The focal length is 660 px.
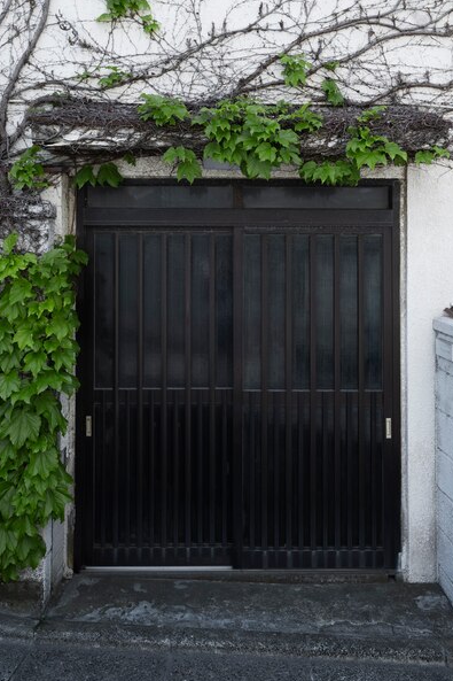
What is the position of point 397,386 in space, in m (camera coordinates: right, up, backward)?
(1.29, -0.35, -4.95)

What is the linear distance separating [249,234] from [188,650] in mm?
2888

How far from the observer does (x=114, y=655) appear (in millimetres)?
4055

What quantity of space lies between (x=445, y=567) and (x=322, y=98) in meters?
3.48

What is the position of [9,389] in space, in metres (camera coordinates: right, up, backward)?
(-1.40, -0.32, -4.27)

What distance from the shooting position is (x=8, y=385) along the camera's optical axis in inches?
169

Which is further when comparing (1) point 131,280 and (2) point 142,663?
(1) point 131,280

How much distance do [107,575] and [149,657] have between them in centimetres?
105

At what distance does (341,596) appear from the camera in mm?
4691

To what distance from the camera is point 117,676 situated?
3806mm

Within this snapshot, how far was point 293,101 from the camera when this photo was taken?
4768mm

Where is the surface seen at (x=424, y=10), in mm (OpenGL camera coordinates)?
(1449, 2404, -4782)

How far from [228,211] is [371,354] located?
1.52 meters

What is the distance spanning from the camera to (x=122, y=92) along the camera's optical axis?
479 centimetres

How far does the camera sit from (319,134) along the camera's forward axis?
4.54 metres

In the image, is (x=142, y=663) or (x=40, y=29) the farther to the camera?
(x=40, y=29)

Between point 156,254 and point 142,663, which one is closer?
point 142,663

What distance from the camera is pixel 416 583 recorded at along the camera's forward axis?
4883 millimetres

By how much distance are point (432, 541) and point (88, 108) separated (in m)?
3.99

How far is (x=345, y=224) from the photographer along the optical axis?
16.2 ft

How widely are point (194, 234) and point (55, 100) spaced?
136 centimetres
